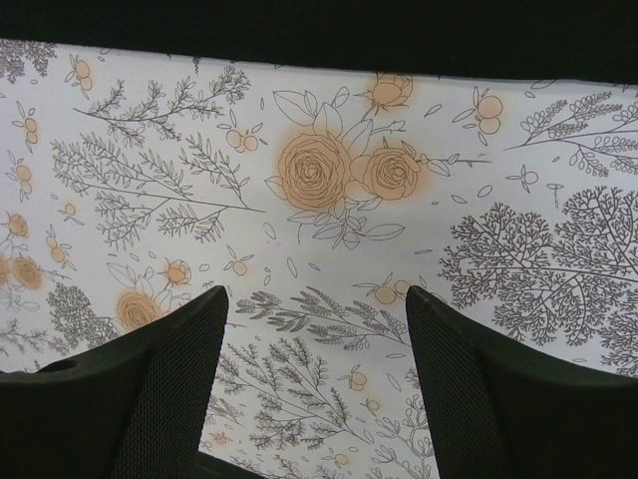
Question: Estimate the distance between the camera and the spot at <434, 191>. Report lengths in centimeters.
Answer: 19.0

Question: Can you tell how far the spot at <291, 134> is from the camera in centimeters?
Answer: 20.3

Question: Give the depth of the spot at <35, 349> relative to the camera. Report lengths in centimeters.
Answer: 33.1

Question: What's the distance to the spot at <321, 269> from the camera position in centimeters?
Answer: 22.3

